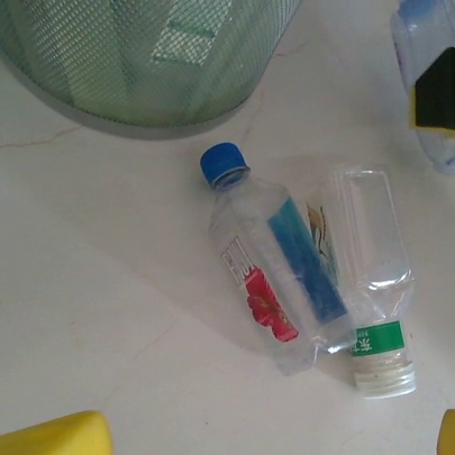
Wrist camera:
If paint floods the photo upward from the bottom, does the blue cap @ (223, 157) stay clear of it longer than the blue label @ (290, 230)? Yes
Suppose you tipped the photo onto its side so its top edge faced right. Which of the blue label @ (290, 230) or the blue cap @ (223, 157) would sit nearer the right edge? The blue cap
